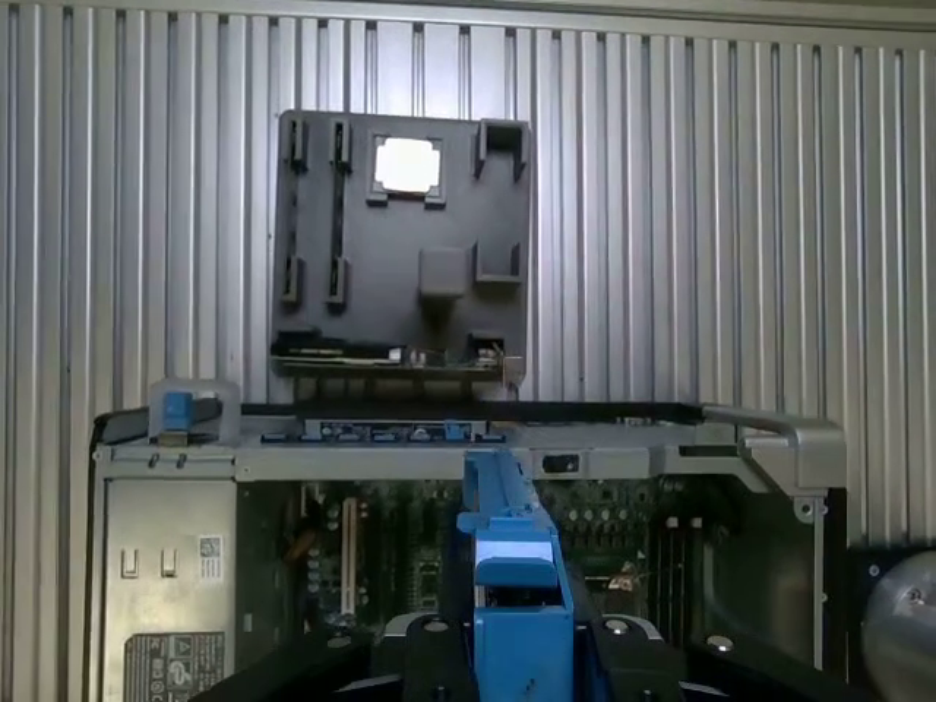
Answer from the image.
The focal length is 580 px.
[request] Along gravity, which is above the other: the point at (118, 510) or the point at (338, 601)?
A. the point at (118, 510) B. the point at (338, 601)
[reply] A
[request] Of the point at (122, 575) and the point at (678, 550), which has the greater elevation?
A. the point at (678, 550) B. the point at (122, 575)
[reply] B
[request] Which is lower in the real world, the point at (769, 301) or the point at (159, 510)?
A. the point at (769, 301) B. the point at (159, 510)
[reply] A
